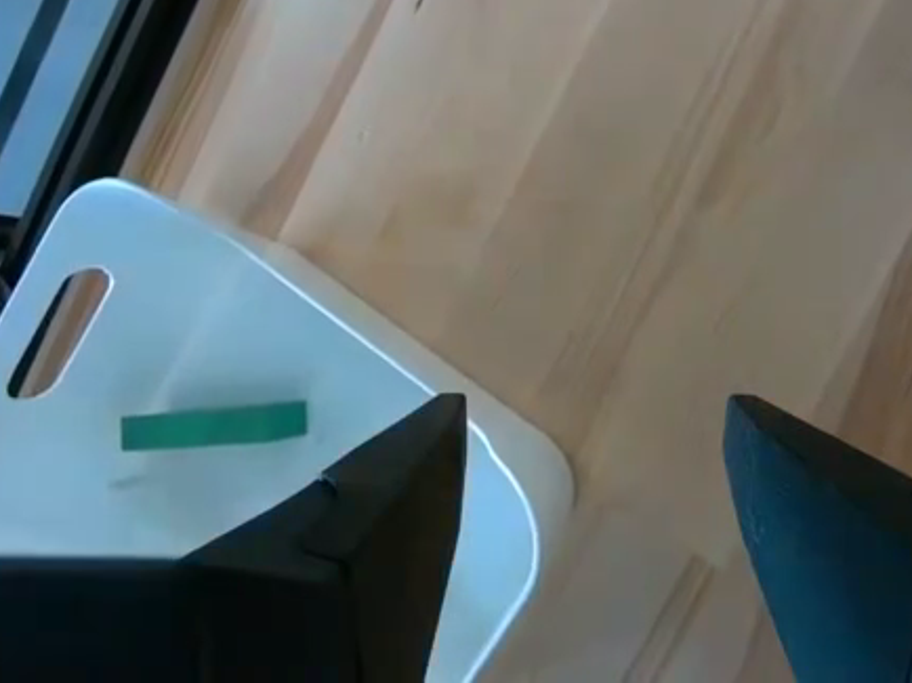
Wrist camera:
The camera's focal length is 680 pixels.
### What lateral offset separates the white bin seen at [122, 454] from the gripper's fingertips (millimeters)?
187 mm to the left

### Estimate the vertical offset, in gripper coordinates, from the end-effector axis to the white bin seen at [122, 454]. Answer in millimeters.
98 mm down

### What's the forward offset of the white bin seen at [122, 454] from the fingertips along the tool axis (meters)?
0.147 m

